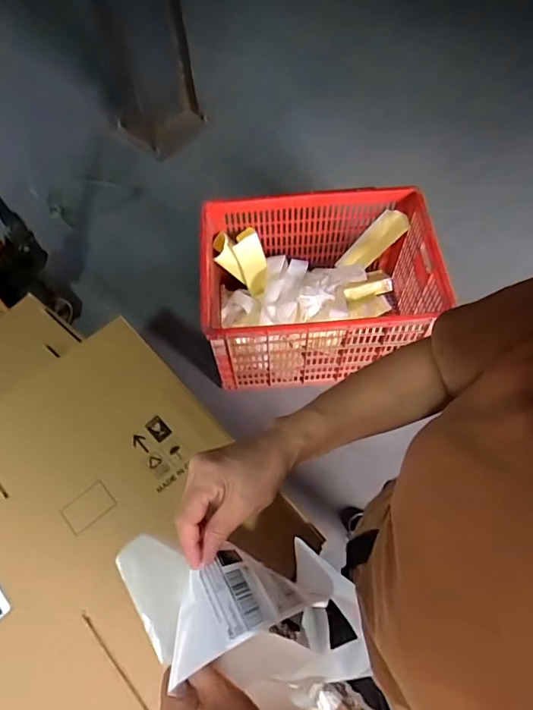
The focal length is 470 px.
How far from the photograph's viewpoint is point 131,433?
657 millimetres

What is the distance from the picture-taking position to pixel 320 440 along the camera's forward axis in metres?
0.44

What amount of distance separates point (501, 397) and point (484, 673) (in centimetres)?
15.2

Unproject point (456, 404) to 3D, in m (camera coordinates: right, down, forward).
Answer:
(0.138, 0.036, 0.344)

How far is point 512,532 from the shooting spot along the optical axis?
0.25 meters

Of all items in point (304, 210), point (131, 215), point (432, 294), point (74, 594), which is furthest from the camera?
point (131, 215)

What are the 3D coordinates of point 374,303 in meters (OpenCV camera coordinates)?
(0.382, -0.184, 1.669)

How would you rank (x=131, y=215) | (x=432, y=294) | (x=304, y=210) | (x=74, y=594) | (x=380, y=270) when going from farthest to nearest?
1. (x=131, y=215)
2. (x=380, y=270)
3. (x=304, y=210)
4. (x=432, y=294)
5. (x=74, y=594)

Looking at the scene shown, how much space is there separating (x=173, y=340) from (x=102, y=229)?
628 millimetres

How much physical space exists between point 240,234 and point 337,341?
0.47 m

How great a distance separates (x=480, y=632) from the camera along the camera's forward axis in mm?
250

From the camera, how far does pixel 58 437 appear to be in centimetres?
66.1

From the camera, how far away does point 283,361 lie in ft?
4.74

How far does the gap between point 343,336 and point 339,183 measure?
118.4 centimetres

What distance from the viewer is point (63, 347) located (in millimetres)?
800

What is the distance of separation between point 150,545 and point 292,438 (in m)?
0.18

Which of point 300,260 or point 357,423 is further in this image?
point 300,260

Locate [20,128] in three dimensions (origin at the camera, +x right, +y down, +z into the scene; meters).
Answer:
(-0.889, -0.820, 1.711)

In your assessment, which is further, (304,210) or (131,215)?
(131,215)

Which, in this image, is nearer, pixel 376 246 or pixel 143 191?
pixel 376 246

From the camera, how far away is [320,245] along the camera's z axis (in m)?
1.62

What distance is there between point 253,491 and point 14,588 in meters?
0.37

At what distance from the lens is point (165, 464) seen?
0.64 metres
